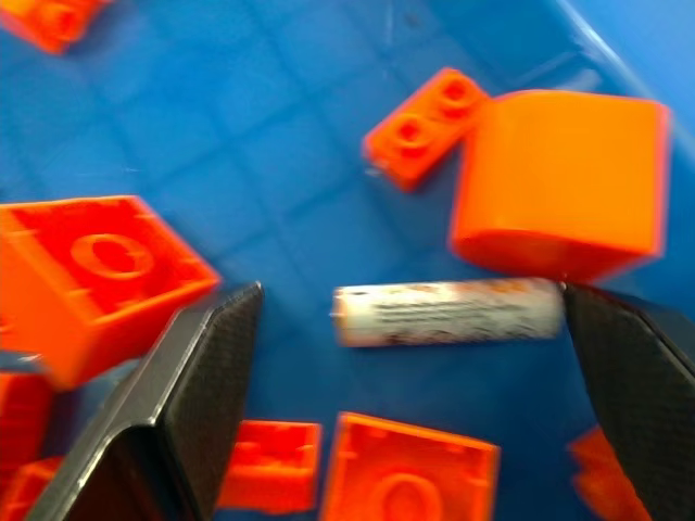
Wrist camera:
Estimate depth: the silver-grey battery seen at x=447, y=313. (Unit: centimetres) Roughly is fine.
10 cm

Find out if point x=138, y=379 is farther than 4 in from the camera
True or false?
false

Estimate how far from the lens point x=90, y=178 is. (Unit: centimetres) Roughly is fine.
12 cm

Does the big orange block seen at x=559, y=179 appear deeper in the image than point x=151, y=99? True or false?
false

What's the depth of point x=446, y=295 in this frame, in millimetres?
96 mm

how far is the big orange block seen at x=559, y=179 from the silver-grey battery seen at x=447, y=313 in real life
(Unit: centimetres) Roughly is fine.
4 cm

